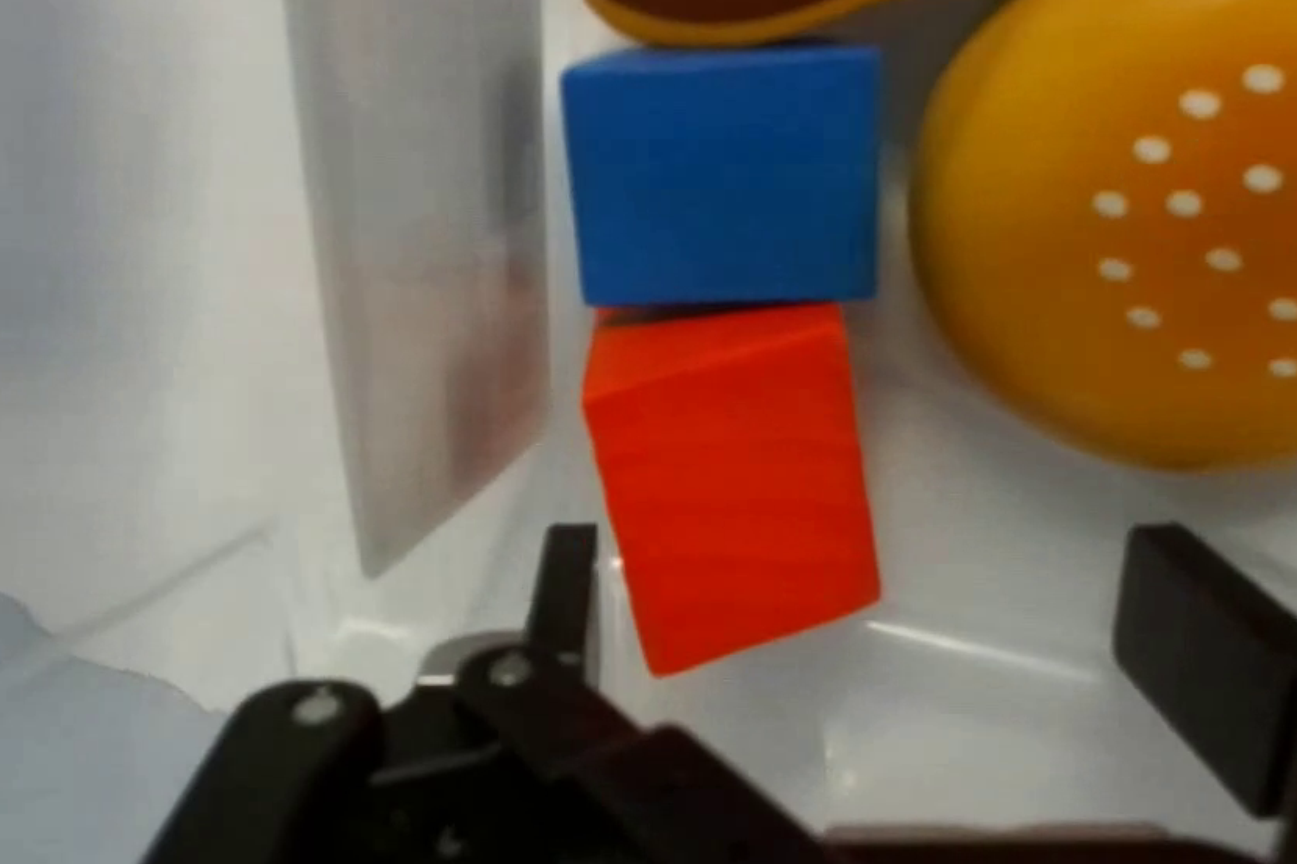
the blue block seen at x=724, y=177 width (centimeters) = 3.7
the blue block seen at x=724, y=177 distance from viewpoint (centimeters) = 13.7
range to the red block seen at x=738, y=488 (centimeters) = 13.9
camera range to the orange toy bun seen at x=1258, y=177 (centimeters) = 12.0
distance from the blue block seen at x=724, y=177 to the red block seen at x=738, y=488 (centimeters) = 3.7
